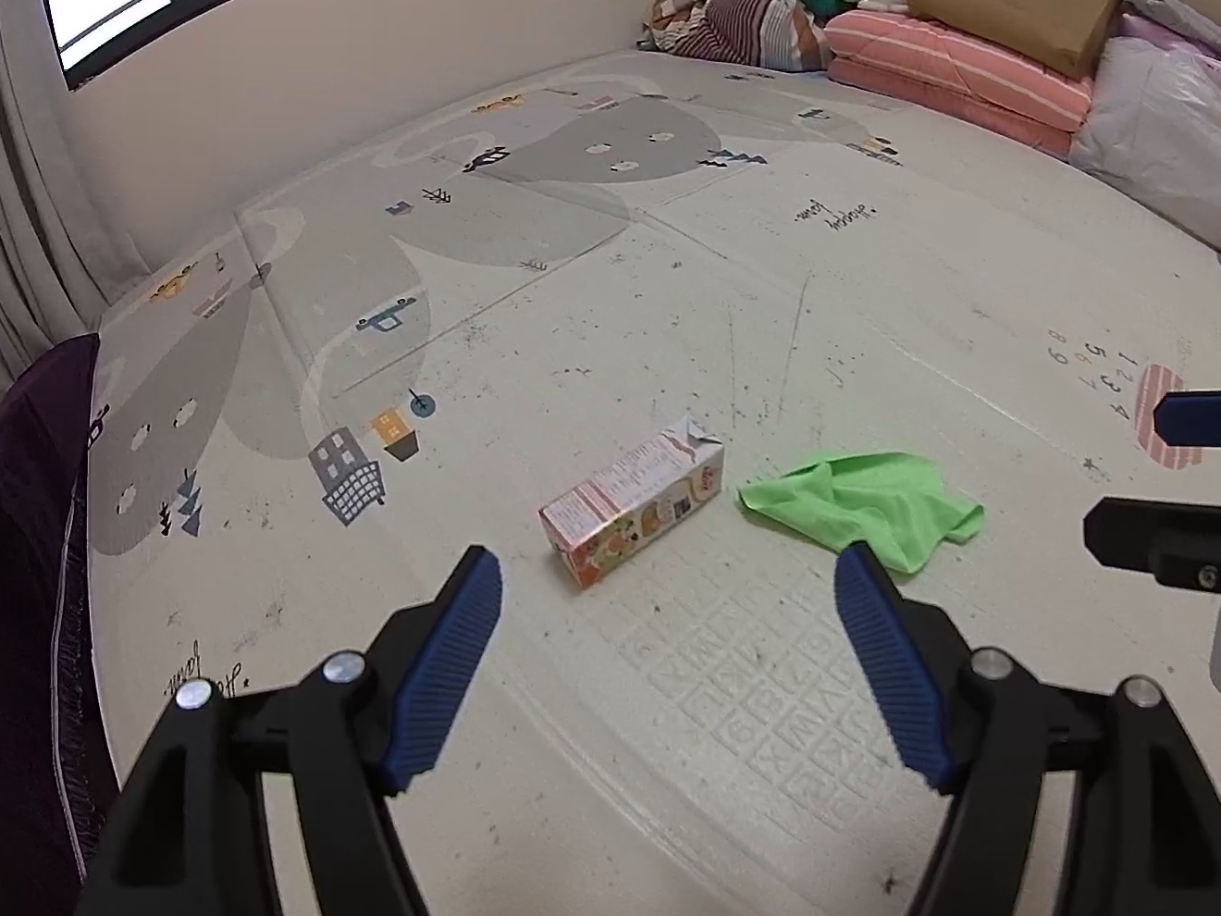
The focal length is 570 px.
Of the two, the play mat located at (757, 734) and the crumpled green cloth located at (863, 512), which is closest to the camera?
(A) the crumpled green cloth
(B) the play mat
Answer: (B)
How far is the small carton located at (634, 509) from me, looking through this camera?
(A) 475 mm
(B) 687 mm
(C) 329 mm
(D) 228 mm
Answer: (C)
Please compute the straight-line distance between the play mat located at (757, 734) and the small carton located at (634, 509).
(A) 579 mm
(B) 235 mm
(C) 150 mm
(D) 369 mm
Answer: (C)
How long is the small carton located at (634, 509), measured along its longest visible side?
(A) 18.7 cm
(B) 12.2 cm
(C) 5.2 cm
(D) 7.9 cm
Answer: (B)
